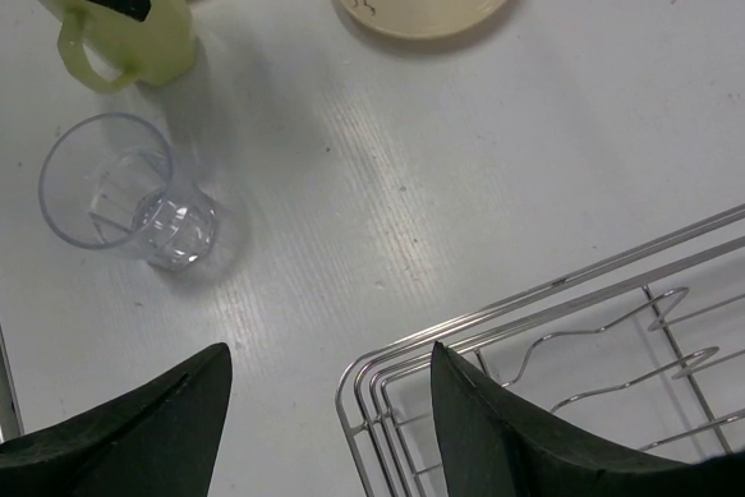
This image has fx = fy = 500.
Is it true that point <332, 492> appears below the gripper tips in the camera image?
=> Yes.
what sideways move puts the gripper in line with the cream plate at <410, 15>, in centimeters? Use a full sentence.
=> Lining my fingers up with the cream plate at <410, 15> takes a sideways move of 5.1 cm right.
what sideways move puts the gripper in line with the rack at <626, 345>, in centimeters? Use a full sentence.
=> Lining my fingers up with the rack at <626, 345> takes a sideways move of 18.4 cm right.
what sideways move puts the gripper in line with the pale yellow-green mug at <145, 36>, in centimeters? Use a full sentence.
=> Lining my fingers up with the pale yellow-green mug at <145, 36> takes a sideways move of 13.1 cm left.
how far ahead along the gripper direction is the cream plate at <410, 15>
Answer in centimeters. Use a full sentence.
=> The forward offset of the cream plate at <410, 15> from the gripper's fingertips along the gripper's axis is 32.5 cm.
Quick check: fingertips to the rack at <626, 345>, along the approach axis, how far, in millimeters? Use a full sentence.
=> The approach-axis offset between the TCP and the rack at <626, 345> is 100 mm.
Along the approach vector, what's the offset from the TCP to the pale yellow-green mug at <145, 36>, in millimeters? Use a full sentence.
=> Ignoring sideways offset, the pale yellow-green mug at <145, 36> is ahead of the fingertips along the tool axis by 263 mm.
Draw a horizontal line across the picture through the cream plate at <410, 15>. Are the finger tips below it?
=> Yes.
